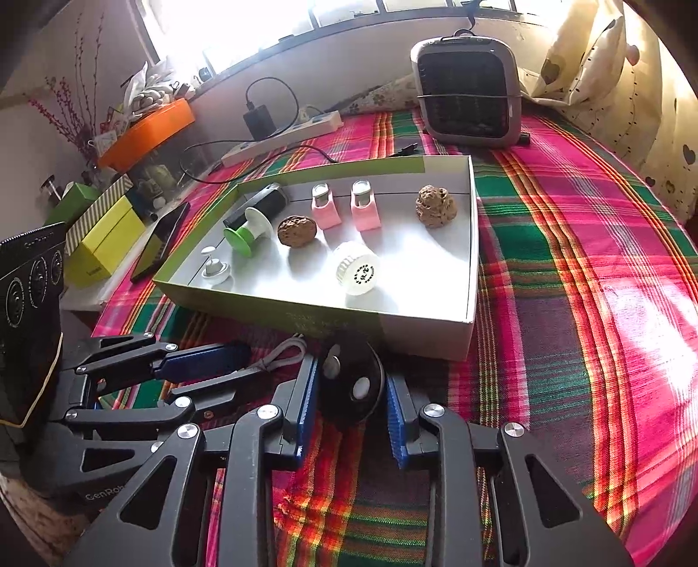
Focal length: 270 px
In this image, the depth of the point at (289, 70) is roughly forty-two centimetres.
The estimated depth of the point at (495, 288) from the camera is fourteen centimetres.
The distance of the point at (371, 124) from the point at (322, 134) is about nine centimetres.
The distance from the camera to the point at (357, 429) is eleven centimetres.
The point at (357, 429) lies at a distance from the point at (300, 286) of about ten centimetres.
